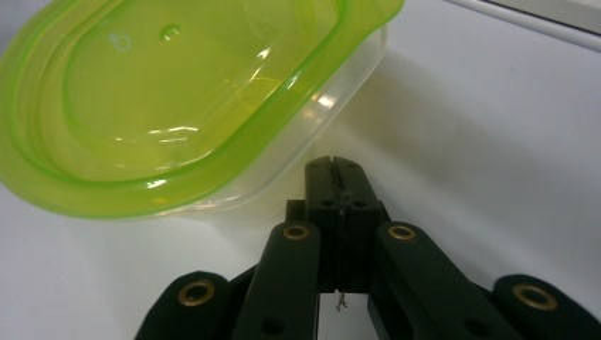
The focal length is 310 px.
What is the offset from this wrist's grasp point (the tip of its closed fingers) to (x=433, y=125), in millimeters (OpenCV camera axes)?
(43, -24, 7)

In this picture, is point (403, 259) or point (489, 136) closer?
point (403, 259)

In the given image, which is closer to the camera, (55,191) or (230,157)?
(230,157)

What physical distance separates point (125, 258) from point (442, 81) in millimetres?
148

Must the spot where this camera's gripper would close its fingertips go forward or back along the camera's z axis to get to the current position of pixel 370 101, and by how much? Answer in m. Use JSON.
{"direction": "forward", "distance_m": 0.019}

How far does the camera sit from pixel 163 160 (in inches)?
4.86

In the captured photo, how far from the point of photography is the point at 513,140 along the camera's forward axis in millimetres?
109

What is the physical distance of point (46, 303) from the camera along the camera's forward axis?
12.2cm

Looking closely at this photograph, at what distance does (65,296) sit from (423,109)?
16.1cm

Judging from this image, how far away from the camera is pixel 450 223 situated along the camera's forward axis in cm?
10.2

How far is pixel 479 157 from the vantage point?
10.9 centimetres

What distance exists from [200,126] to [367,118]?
0.070 metres

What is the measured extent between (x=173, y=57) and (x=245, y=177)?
97 mm

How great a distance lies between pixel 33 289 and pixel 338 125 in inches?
5.56

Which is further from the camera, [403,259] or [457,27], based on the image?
[457,27]

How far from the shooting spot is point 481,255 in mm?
95

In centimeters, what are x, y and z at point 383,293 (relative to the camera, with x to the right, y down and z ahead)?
(1.9, 2.8, 7.0)

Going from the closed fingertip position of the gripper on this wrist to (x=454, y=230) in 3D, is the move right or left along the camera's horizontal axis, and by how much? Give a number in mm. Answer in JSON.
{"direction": "right", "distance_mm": 42}

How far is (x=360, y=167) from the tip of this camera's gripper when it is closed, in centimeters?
1.5

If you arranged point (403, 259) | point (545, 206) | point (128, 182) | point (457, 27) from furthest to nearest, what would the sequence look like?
point (457, 27) > point (128, 182) > point (545, 206) > point (403, 259)

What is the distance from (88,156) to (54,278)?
2.11 inches

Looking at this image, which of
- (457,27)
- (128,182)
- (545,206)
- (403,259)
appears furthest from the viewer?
(457,27)

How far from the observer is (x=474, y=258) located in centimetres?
9.5

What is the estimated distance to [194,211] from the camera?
0.110 m

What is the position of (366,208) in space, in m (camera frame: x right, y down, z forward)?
(0.016, 0.010, 0.075)

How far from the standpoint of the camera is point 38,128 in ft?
0.532

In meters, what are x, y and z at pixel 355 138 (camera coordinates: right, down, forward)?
(0.022, -0.013, 0.125)
